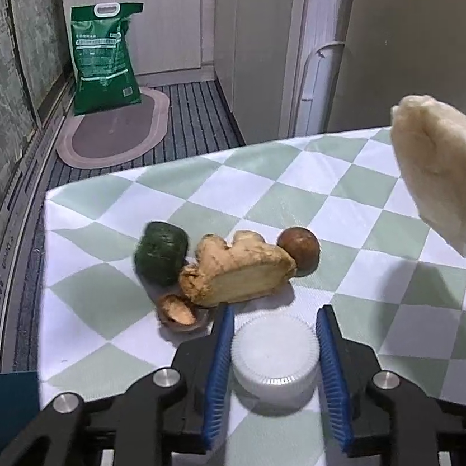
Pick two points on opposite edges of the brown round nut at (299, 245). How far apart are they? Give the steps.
Real size ≈ 2.4 cm
Edge pixels: (288, 227), (314, 271)
Size in the image = sqrt((314 - 288)^2 + (271 - 227)^2) = 51 px
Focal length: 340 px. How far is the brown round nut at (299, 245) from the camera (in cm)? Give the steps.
Distance = focal length * real size / size in the image = 340 * 2.4 / 51 = 16.0 cm
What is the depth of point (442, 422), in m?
0.07
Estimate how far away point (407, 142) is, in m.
0.10
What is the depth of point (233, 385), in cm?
11.2
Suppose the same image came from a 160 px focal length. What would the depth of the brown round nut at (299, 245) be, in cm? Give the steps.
Distance = focal length * real size / size in the image = 160 * 2.4 / 51 = 7.5 cm
